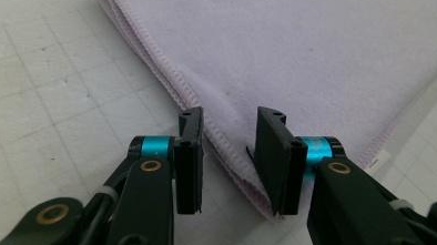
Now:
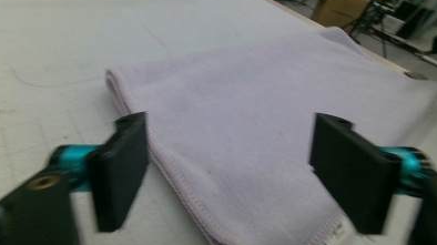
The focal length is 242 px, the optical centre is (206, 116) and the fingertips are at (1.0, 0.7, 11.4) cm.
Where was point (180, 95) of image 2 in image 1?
out of view
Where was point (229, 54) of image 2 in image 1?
out of view
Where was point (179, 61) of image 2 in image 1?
out of view
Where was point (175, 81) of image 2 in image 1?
out of view
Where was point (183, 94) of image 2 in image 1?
out of view
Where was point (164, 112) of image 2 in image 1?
[168, 19]
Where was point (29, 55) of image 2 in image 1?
out of view
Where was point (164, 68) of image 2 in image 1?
out of view
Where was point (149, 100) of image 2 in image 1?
[148, 4]
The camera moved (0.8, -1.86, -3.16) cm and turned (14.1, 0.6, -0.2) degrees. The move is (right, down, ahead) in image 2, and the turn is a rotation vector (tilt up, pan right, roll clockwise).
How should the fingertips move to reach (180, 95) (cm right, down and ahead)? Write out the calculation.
Match in image 1: out of view, so can't triangulate
Estimated depth ~ 20.8 cm
Right of the camera = (x - centre x) * depth / focal length = (180 - 206) * 20.8 / 242 = -2.2 cm
Down from the camera = (y - centre y) * depth / focal length = (95 - 116) * 20.8 / 242 = -1.8 cm
Offset = (right, down, depth) - fingertips = (-2.2, -1.8, 20.8) - (1.0, 0.7, 11.4) = (-3.2, -2.5, 9.4) cm
Would closing now pinch that exact spot? no
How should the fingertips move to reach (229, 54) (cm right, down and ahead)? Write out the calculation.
Match in image 1: out of view, so can't triangulate
Estimated depth ~ 26.9 cm
Right of the camera = (x - centre x) * depth / focal length = (229 - 206) * 26.9 / 242 = 2.6 cm
Down from the camera = (y - centre y) * depth / focal length = (54 - 116) * 26.9 / 242 = -6.9 cm
Offset = (right, down, depth) - fingertips = (2.6, -6.9, 26.9) - (1.0, 0.7, 11.4) = (1.6, -7.6, 15.5) cm
Would closing now pinch that exact spot? no
